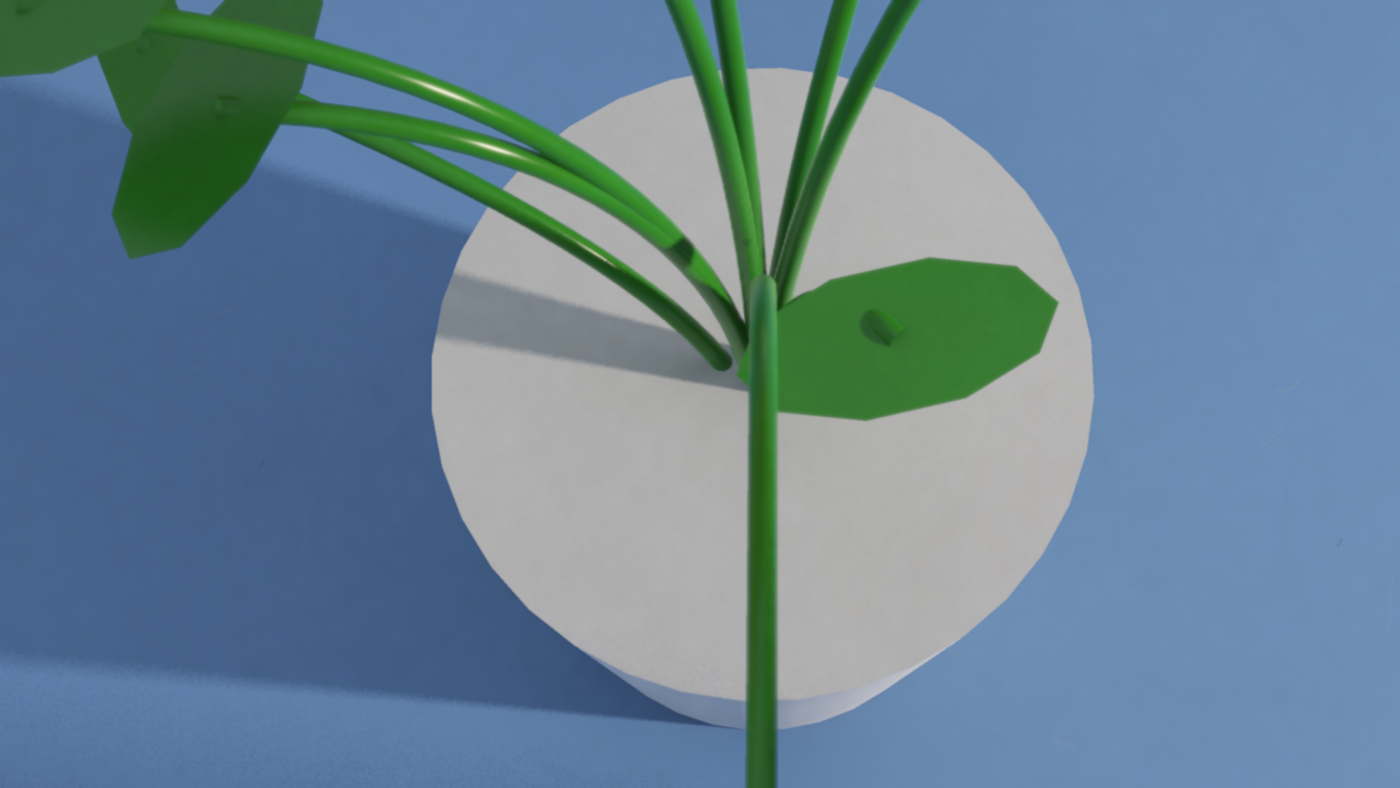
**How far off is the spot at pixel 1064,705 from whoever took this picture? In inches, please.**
Around 32.4 inches.

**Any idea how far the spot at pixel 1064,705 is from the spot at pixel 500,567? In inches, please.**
Around 6.1 inches.

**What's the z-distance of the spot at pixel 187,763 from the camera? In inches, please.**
Around 32.4 inches.

